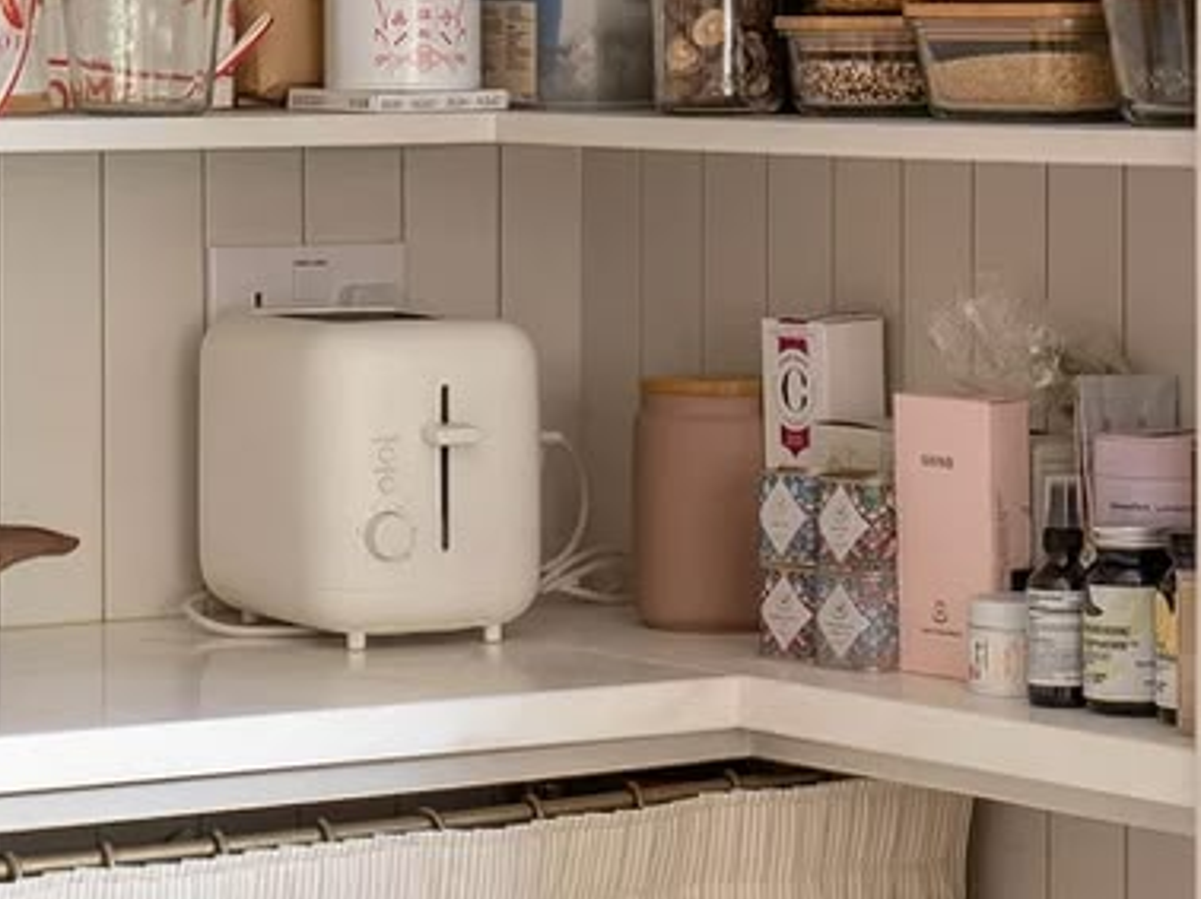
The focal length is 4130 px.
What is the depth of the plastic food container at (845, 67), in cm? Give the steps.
Edge pixels: (785, 67), (922, 67)
True size ≈ 10.0 cm
Apparent size = 922 − 785 = 137 px
Depth = focal length × true size ÷ apparent size = 4130 × 10.0 ÷ 137 = 301.5 cm
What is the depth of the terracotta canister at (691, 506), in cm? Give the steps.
Edge pixels: (697, 377), (697, 635)
True size ≈ 20.3 cm
Apparent size = 635 − 377 = 258 px
Depth = focal length × true size ÷ apparent size = 4130 × 20.3 ÷ 258 = 325.0 cm
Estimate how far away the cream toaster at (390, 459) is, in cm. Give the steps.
Edge pixels: (196, 481), (541, 481)
True size ≈ 26.6 cm
Apparent size = 541 − 196 = 345 px
Depth = focal length × true size ÷ apparent size = 4130 × 26.6 ÷ 345 = 318.4 cm
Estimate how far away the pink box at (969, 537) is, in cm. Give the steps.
Edge pixels: (960, 395), (960, 684)
True size ≈ 20.9 cm
Apparent size = 684 − 395 = 289 px
Depth = focal length × true size ÷ apparent size = 4130 × 20.9 ÷ 289 = 298.7 cm
